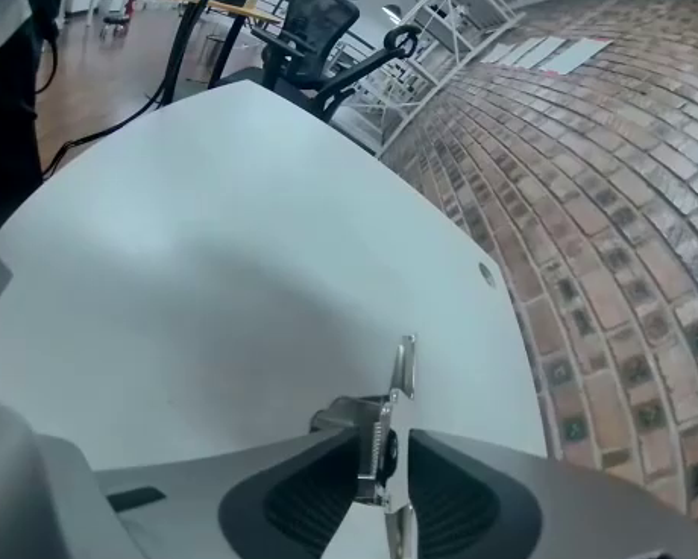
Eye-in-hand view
Query: Depth estimate for the point at (210, 356), please. I need it in mm.
Result: 120mm.
Query: Depth estimate for the point at (416, 198), please. I need it in mm.
Result: 368mm.
Query: Depth estimate for the point at (358, 151), please. I need it in mm.
Result: 340mm.
Query: Depth estimate for the point at (454, 119), please. I need it in mm.
Result: 1109mm.
